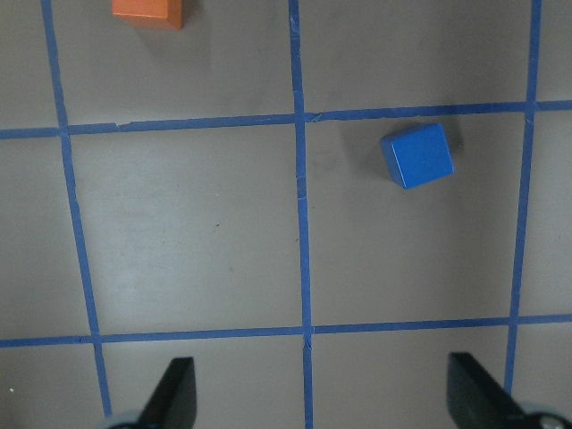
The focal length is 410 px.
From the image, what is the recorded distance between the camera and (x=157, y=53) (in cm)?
41.4

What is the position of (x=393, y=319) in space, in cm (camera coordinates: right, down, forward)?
(11.8, 12.4, 47.7)

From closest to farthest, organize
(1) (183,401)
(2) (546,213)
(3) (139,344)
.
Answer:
(1) (183,401), (2) (546,213), (3) (139,344)

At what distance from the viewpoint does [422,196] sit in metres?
0.445

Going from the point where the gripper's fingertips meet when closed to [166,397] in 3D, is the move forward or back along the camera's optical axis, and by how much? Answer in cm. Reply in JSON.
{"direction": "back", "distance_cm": 4.2}

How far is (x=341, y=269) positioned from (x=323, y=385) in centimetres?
14.8

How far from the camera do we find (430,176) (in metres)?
0.390

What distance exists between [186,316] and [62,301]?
0.143 meters

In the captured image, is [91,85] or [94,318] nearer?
[91,85]

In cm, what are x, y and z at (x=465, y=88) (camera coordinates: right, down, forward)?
(17.7, -12.6, 42.1)

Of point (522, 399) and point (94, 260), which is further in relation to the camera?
point (522, 399)

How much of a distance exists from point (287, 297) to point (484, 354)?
0.244 m

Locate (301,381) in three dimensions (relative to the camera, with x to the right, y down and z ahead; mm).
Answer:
(12, 203, 494)

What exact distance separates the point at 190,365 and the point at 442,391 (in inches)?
17.64

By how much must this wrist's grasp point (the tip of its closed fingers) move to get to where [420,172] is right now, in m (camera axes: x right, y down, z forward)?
(0.111, -0.097, 0.230)

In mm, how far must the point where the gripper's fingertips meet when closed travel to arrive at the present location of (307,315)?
321

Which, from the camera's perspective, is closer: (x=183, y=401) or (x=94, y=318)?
(x=183, y=401)

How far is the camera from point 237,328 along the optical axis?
0.479 metres

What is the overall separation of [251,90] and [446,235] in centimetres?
26.1

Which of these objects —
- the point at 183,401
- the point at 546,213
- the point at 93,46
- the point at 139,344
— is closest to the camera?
the point at 183,401

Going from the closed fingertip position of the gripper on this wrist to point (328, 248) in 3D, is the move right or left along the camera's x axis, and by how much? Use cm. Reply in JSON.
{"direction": "right", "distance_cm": 3.0}

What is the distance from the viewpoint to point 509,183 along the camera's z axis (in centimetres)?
44.2

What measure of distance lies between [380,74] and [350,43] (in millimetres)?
43

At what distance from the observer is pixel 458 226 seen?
0.453 meters

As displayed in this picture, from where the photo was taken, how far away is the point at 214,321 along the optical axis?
1.564ft

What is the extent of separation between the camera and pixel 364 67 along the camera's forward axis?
1.366 ft

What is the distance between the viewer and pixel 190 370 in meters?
0.138
